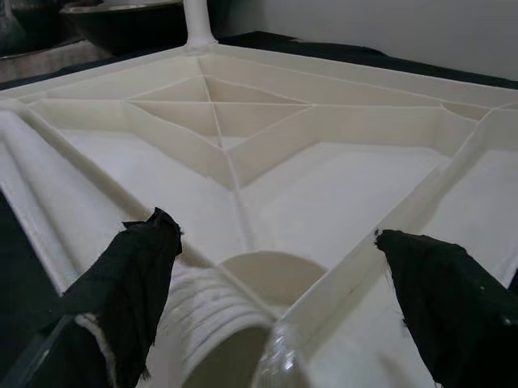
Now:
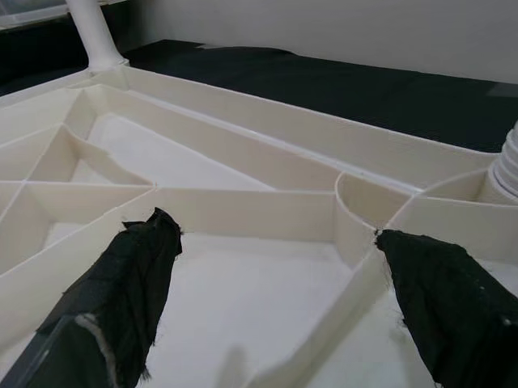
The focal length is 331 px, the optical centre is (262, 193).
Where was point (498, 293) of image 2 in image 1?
on the gripper
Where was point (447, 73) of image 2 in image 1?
out of view
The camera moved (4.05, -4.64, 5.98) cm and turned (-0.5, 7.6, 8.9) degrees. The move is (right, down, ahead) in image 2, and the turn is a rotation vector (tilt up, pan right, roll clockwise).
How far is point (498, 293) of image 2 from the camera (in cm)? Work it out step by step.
Match in image 1: it moves with the camera, so can't triangulate
Depth ≈ 6.3 cm
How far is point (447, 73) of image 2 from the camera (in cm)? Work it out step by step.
Match in image 1: out of view, so can't triangulate
Depth ≈ 37.5 cm
